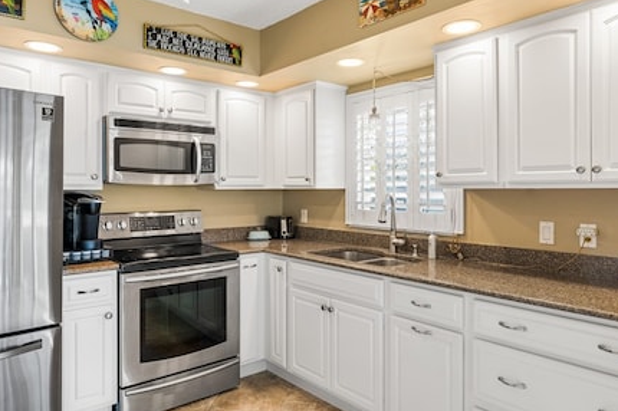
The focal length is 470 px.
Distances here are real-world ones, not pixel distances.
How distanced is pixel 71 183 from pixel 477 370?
2497mm

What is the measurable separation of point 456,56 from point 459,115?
1.04 feet

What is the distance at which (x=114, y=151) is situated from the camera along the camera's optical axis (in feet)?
9.80

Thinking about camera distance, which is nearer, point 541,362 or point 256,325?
point 541,362

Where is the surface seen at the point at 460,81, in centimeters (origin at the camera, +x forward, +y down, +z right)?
(244, -65, 80)

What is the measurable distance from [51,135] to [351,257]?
6.43 feet

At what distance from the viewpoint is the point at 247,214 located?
4.04m

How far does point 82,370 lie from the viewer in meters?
2.61

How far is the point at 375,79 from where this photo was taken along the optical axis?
339 centimetres

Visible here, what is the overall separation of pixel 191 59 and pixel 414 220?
1824 mm

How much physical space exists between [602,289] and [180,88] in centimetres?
282

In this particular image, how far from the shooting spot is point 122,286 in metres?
2.72

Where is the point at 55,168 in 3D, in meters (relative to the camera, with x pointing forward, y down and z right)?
(2.28, -0.18, -1.23)

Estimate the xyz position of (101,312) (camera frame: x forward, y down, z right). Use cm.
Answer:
(267, 60, -117)

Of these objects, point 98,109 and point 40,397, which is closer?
point 40,397

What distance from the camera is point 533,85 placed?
2.14m

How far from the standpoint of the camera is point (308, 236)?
4.01 meters

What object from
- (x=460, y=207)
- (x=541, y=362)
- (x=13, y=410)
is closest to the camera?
(x=541, y=362)

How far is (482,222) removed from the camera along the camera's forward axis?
2774mm

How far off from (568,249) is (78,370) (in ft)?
8.80

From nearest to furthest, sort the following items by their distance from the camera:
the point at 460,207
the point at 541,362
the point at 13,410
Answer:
the point at 541,362, the point at 13,410, the point at 460,207

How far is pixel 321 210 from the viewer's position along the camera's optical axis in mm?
3920

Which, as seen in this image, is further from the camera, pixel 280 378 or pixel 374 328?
pixel 280 378
